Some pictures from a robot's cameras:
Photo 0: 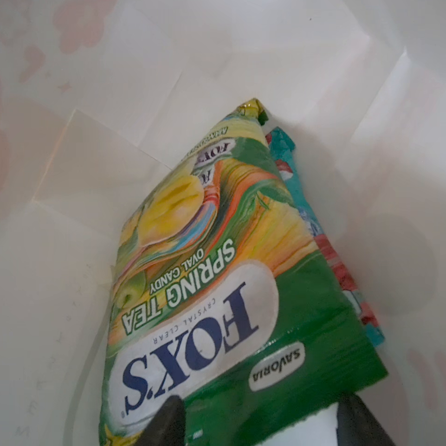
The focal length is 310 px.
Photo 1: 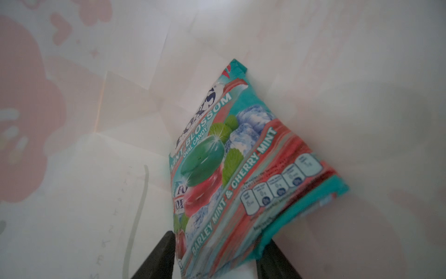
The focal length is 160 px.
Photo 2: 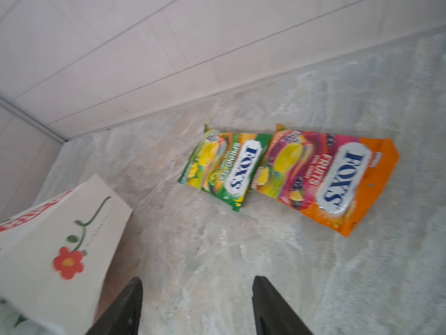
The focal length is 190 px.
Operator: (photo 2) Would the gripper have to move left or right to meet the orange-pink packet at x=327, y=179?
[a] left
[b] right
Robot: b
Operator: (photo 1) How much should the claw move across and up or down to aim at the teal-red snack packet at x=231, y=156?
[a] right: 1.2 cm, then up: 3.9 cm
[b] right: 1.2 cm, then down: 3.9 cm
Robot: a
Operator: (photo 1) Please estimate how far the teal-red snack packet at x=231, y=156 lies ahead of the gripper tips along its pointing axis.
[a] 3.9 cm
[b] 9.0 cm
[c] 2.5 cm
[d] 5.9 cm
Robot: c
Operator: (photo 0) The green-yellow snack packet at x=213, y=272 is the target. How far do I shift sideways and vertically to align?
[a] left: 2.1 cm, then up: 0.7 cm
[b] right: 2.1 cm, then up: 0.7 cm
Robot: a
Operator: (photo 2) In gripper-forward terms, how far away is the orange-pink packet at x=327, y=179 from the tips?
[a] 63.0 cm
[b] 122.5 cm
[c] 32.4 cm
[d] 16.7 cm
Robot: d
